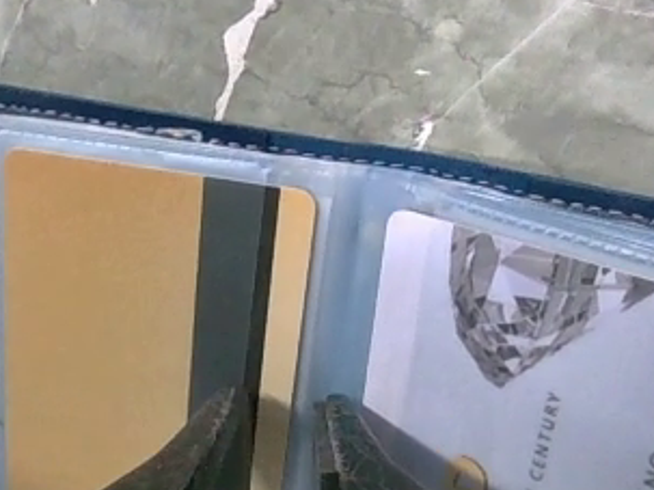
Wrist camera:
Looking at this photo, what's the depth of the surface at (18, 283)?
roughly 0.161 meters
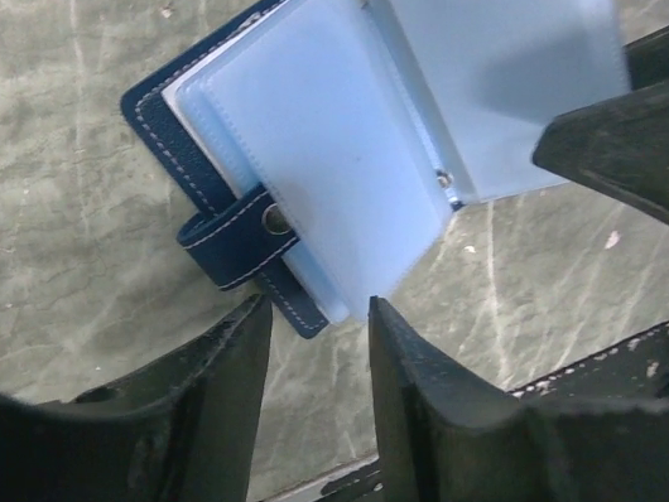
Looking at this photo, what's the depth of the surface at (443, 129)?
roughly 0.169 meters
